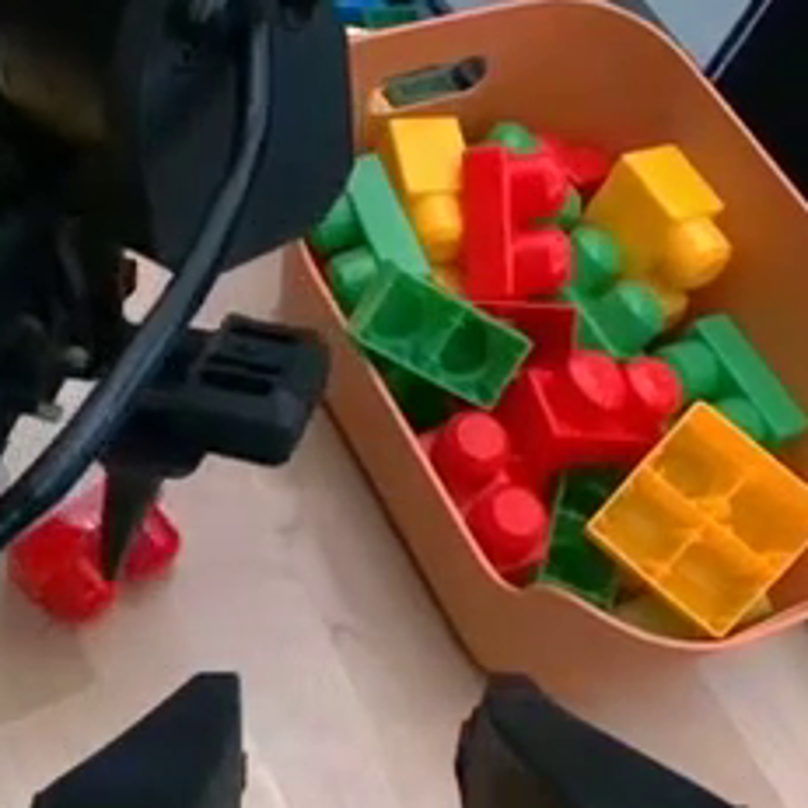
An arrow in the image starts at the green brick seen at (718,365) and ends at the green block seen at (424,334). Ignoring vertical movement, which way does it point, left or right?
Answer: Left
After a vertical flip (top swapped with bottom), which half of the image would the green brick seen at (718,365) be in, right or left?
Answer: Right
